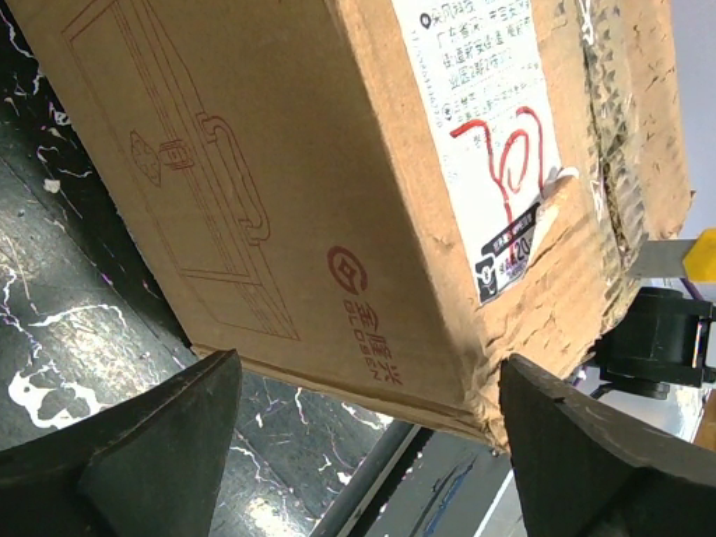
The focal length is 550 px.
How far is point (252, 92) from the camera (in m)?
0.132
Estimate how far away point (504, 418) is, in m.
0.145
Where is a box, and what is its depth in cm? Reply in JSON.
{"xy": [389, 169], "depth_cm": 12.0}
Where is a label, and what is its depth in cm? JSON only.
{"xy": [466, 16], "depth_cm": 12.9}
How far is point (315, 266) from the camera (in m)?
0.155
